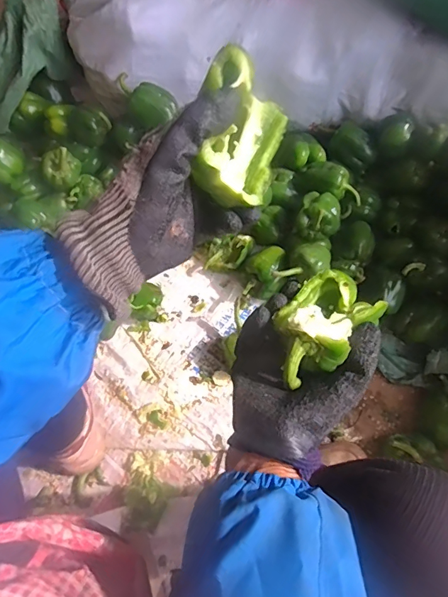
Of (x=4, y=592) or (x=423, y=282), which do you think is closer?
(x=4, y=592)

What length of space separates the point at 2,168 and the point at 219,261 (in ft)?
1.418

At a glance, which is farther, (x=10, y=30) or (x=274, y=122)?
(x=10, y=30)

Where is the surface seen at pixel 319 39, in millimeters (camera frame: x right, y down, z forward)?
(159, -433, 743)

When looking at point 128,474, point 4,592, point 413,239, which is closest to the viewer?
point 4,592

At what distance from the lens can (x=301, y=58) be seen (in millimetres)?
760

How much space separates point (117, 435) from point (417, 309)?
54.4 cm

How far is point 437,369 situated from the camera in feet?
2.384

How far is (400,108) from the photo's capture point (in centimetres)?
80.5

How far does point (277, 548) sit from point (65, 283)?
0.654 ft

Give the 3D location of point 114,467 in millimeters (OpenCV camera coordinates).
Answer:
(-175, 270, 709)

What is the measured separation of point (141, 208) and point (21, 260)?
7.6 centimetres

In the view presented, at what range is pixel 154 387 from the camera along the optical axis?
73.8 centimetres

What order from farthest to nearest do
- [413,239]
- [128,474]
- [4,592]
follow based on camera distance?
[413,239], [128,474], [4,592]

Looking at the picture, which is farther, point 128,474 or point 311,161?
point 311,161

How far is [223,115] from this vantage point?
26.4 cm

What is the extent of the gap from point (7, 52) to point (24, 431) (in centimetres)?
80.9

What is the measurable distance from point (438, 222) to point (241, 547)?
652 mm

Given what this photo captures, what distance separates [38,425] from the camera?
289 mm

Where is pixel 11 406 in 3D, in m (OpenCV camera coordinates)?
(-0.125, 0.063, 0.261)

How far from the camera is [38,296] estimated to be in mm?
256

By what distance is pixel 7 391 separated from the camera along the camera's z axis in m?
0.249

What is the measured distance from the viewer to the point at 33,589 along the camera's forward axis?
301mm
